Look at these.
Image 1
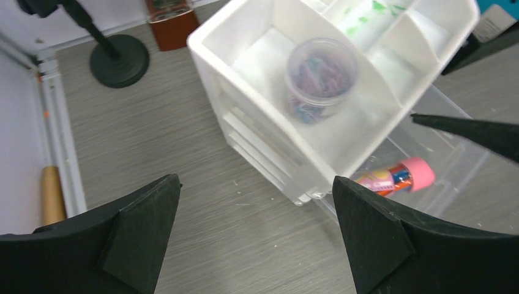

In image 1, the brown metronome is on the left.
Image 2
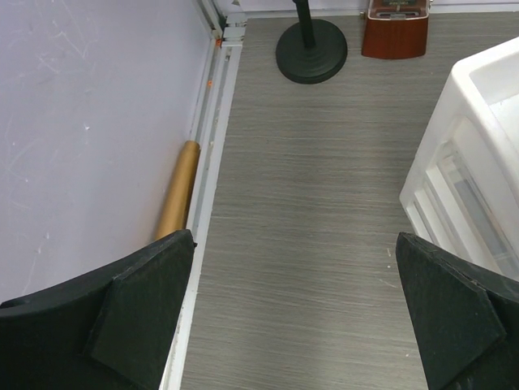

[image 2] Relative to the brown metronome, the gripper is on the left.
